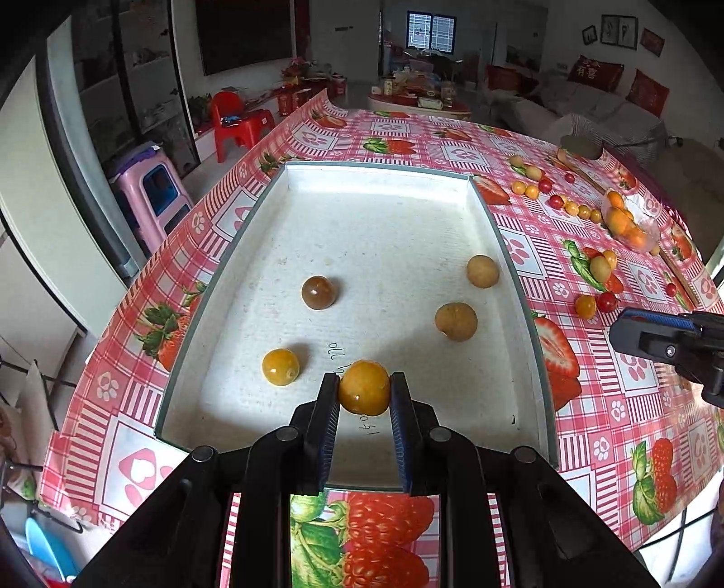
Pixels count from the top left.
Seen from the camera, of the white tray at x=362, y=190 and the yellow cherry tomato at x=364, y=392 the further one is the white tray.
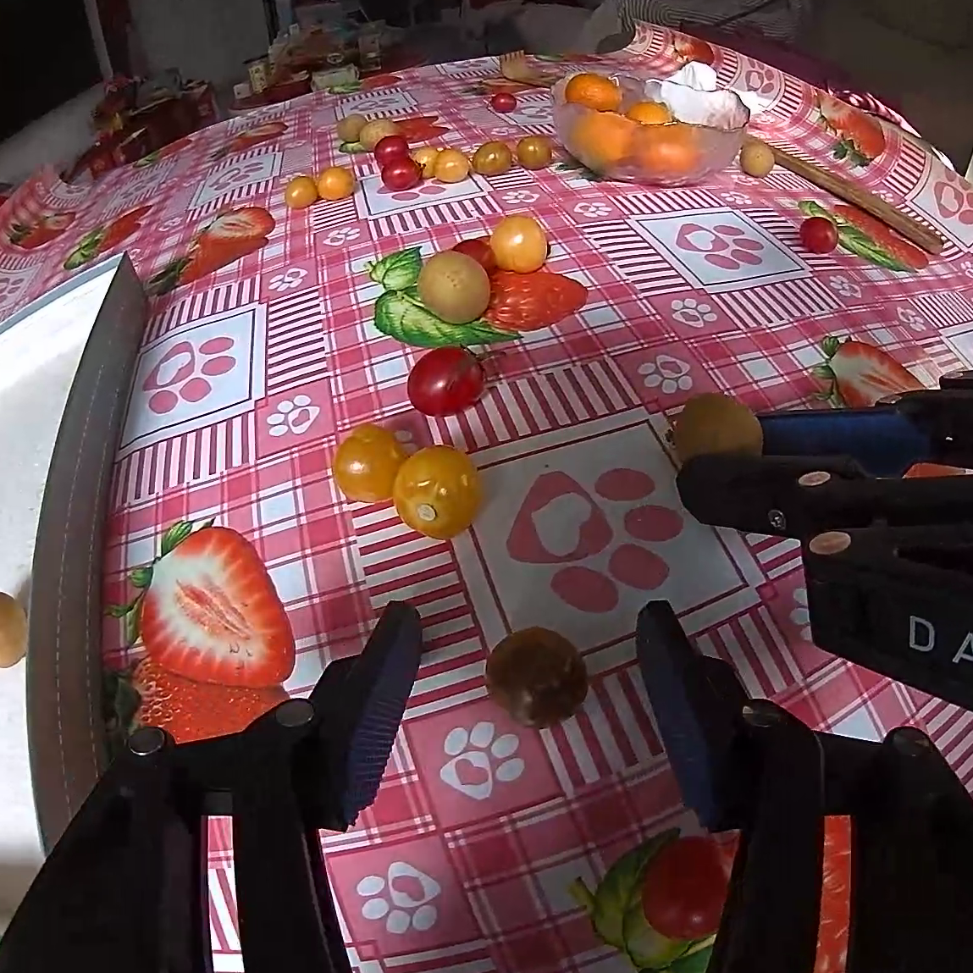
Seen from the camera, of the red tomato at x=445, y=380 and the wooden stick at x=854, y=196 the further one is the wooden stick.
